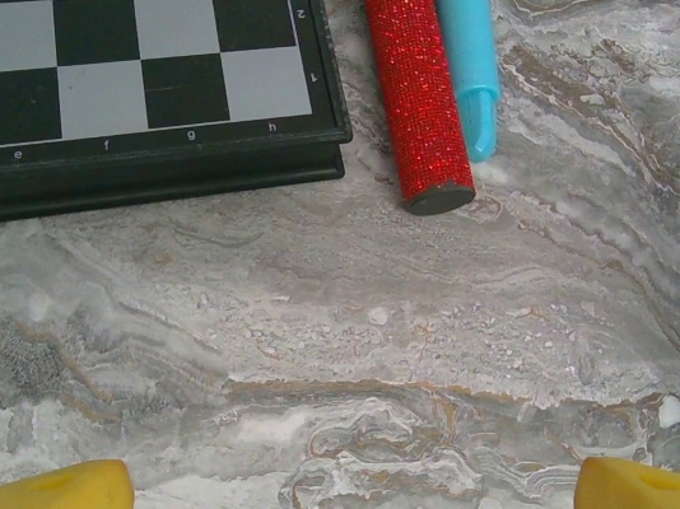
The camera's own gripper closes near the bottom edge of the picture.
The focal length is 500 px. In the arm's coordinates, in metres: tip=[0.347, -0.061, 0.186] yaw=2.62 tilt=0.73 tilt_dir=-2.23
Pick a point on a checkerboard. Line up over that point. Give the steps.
Checkerboard: at (122, 71)
Going straight down, the gripper lands at: (311, 459)
Offset right in the image ≈ -0.100 m
Offset up in the image ≈ 0.187 m
Image right, in the arm's axes = (cos(yaw), sin(yaw)) = (cos(2.62), sin(2.62)) = (-0.867, 0.498)
Image up, in the arm's axes = (-sin(yaw), cos(yaw)) = (-0.498, -0.867)
Move = offset right · image right + offset up · image up = -0.100 · (-0.867, 0.498) + 0.187 · (-0.498, -0.867) = (-0.006, -0.212) m
Target = tip + move = (0.347, -0.061) + (-0.006, -0.212) = (0.341, -0.273) m
Length of the move = √((-0.006)² + (-0.212)²) = 0.212 m
Lined up before the move (within 0.02 m)? 0.212 ≥ 0.02, so no
